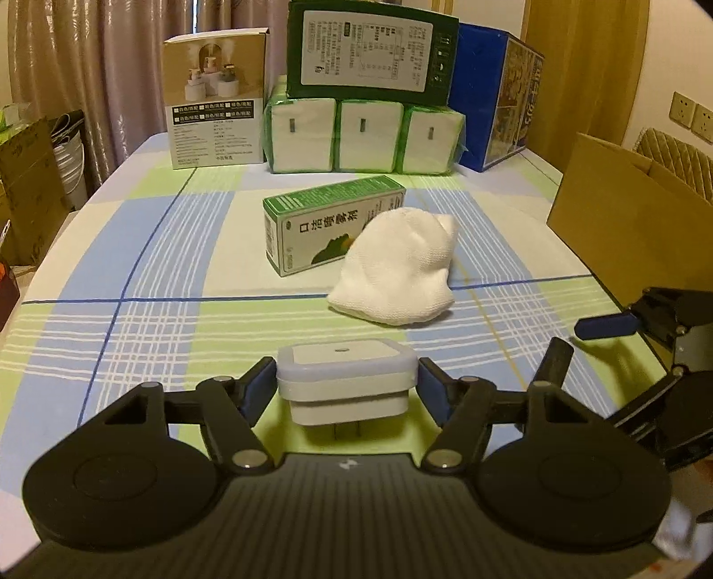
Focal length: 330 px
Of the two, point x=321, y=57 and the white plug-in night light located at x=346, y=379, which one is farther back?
point x=321, y=57
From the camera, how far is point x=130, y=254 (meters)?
0.263 meters
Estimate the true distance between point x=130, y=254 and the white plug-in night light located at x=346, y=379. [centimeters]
25.2 centimeters
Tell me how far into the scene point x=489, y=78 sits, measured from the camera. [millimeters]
372 millimeters
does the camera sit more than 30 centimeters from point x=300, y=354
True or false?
false
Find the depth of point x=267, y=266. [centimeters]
26.8 centimeters
